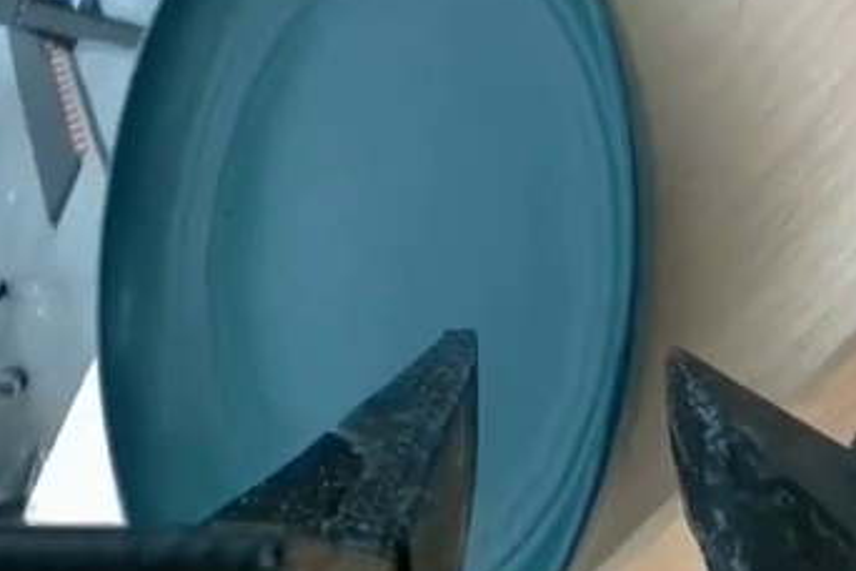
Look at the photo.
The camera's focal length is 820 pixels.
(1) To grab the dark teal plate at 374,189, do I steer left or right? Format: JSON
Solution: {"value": "left"}
